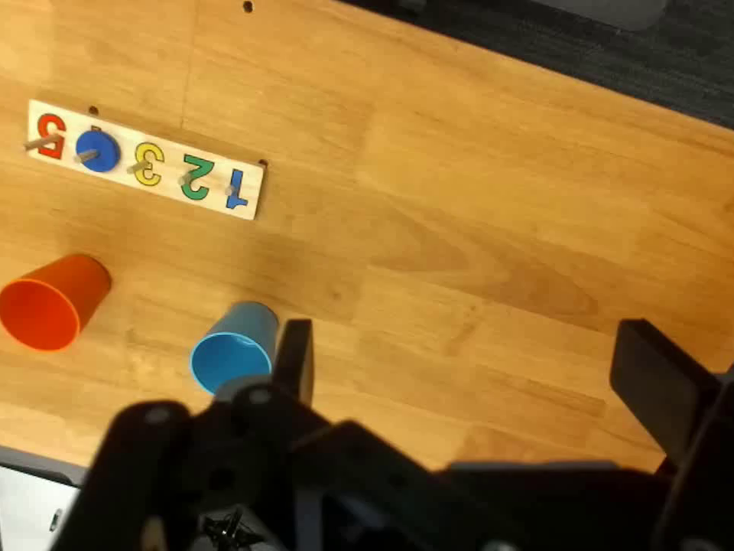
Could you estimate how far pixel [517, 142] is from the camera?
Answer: 49.7 centimeters
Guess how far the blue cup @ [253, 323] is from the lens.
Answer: 54.0 centimeters
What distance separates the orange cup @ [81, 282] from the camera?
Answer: 52.6 centimeters
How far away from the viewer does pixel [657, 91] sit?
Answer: 115.2 centimeters
